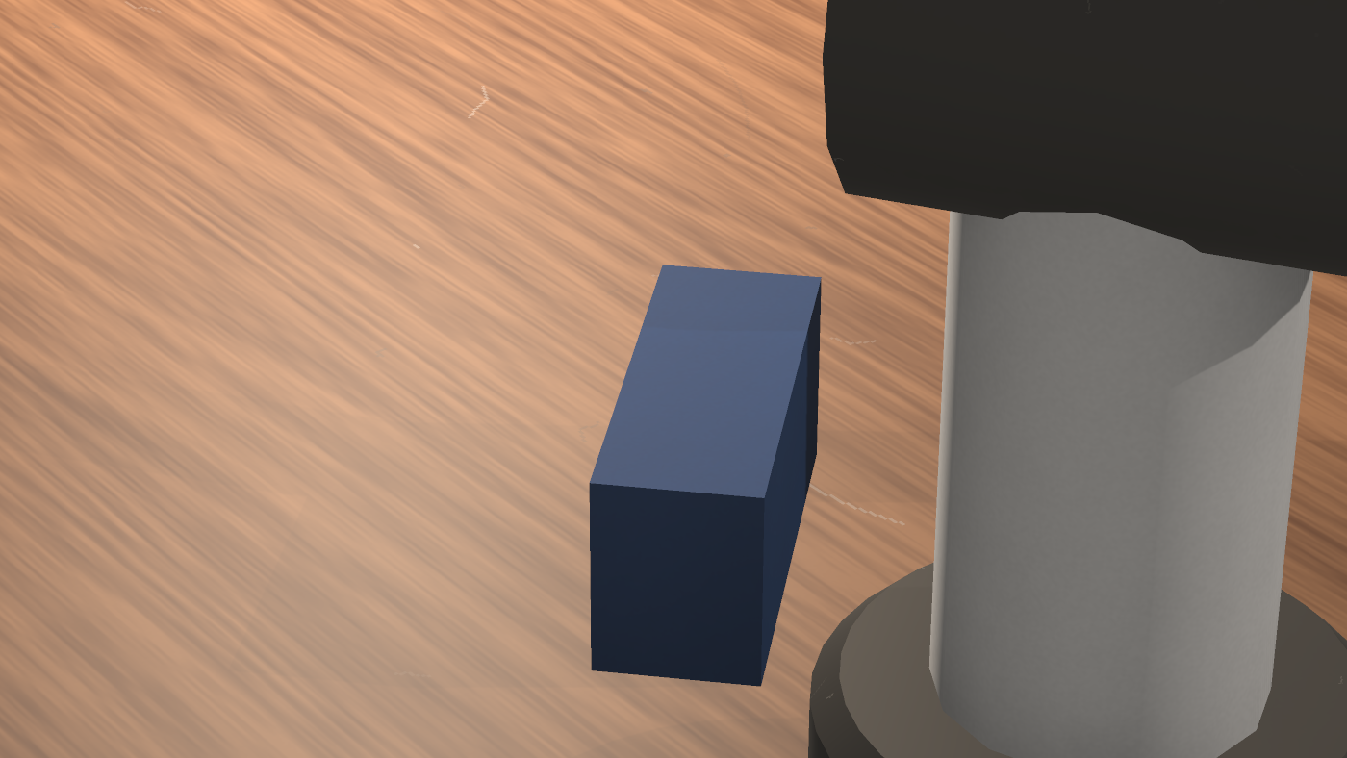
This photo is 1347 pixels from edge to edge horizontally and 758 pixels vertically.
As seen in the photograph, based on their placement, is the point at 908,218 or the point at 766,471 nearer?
the point at 766,471

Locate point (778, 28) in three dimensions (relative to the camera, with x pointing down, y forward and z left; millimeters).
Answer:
(-73, 782, -22)

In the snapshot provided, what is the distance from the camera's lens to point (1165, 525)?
479mm

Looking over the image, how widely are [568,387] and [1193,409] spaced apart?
20.2cm

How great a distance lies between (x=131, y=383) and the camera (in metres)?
0.656

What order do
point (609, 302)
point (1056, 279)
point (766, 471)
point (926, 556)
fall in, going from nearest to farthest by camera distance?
point (1056, 279) → point (766, 471) → point (926, 556) → point (609, 302)

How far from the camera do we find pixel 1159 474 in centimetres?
47.5

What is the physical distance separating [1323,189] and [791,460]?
0.555 ft

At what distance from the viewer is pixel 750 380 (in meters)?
0.590

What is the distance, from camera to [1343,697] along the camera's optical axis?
20.28 inches

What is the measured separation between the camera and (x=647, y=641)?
1.892ft

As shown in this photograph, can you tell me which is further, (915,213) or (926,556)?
(915,213)

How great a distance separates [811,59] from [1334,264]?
325 mm

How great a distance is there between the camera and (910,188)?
1.527 feet

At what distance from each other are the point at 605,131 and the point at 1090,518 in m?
0.278

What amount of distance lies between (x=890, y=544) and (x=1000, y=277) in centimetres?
14.7

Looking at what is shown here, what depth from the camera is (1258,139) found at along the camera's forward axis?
438 millimetres

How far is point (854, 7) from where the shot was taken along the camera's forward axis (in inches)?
17.66

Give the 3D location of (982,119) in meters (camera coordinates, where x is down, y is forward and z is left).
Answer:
(-0.031, 0.450, -0.037)

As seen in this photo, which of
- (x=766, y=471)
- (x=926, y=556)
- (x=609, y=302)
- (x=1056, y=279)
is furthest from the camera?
(x=609, y=302)

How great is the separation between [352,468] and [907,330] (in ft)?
0.351

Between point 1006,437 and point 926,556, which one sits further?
point 926,556

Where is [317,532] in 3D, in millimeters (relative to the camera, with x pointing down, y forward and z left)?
(25, 615, 58)
